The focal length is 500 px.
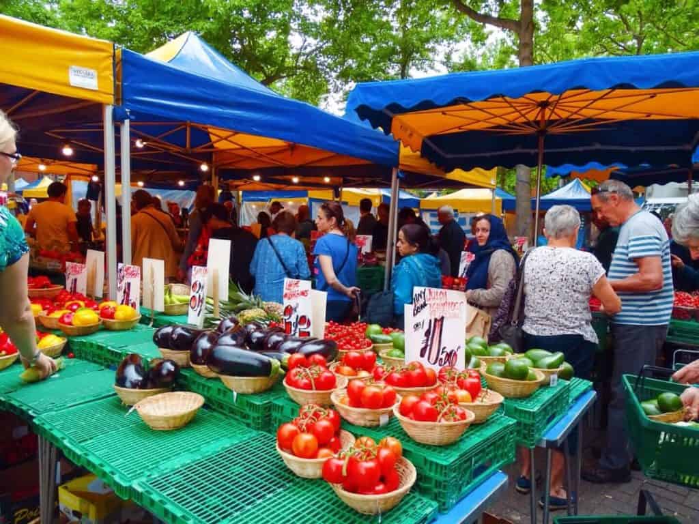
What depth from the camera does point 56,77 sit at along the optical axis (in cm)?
337

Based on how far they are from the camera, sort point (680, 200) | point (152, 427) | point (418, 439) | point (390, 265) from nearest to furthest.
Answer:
point (418, 439), point (152, 427), point (390, 265), point (680, 200)

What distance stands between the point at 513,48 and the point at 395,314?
13.2 m

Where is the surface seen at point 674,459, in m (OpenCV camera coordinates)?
(1.46, 0.89, 2.26)

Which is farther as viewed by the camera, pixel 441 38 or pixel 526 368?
pixel 441 38

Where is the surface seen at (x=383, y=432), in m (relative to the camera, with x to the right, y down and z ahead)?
(0.14, 0.72, 2.11)

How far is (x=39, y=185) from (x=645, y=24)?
22.0 meters

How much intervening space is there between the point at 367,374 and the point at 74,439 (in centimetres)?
136

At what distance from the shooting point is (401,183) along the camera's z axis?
11102mm

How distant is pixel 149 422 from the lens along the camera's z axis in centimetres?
234

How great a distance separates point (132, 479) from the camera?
1.91 meters

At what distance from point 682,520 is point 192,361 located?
364cm

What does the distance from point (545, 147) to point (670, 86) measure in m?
3.43

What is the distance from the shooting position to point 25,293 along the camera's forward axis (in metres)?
2.44

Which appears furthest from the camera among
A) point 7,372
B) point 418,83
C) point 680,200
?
point 680,200

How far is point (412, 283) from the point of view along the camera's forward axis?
4570 mm

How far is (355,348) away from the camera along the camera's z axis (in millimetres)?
3078

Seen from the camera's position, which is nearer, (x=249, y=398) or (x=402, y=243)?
(x=249, y=398)

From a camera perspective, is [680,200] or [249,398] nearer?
[249,398]

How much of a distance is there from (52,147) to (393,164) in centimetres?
536

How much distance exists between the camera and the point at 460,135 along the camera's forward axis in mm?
6922

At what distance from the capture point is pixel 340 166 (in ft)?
27.2

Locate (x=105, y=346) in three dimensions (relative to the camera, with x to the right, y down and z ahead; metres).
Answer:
(-1.58, 0.54, 3.24)
